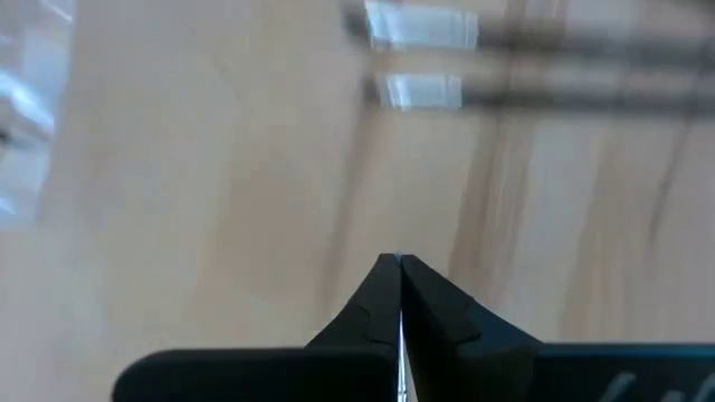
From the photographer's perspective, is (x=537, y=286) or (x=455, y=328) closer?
(x=455, y=328)

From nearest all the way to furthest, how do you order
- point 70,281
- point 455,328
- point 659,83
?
point 455,328, point 659,83, point 70,281

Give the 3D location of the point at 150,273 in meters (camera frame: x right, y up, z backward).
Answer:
(-0.085, -0.028, -0.146)

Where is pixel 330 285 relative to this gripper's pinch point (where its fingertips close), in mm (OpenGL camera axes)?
(-22, -12, -32)

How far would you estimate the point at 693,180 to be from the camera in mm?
129

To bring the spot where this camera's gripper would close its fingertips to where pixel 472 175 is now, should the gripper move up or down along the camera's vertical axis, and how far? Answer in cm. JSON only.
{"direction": "up", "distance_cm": 3.0}

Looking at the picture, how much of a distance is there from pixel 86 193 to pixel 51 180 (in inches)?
0.63

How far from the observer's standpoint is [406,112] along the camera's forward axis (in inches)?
5.33

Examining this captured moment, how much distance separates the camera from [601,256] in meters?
0.133

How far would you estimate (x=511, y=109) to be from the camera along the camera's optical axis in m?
0.132

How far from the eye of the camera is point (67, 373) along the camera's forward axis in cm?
15.1

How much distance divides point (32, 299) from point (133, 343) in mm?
47

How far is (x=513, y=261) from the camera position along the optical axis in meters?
0.135

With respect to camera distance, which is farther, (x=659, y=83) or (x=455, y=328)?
(x=659, y=83)

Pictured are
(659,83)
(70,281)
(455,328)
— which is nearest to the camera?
(455,328)

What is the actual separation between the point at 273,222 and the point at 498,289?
0.090m

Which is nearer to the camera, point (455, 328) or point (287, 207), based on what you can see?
point (455, 328)

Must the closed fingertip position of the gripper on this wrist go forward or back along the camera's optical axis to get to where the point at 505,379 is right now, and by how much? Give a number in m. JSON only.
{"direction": "back", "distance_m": 0.068}

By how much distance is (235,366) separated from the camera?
0.035 metres

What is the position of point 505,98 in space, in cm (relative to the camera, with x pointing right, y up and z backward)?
(5.3, 3.9, -13.2)

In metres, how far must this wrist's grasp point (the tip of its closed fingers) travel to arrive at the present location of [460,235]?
0.039

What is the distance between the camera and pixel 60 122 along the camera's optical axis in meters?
0.145

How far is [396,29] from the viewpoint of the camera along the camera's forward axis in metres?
0.134

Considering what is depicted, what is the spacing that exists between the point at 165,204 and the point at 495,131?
0.430ft

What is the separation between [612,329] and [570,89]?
9.1 cm

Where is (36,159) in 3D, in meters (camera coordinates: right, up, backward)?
(-0.133, 0.019, -0.147)

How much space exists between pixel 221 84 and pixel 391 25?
6.9cm
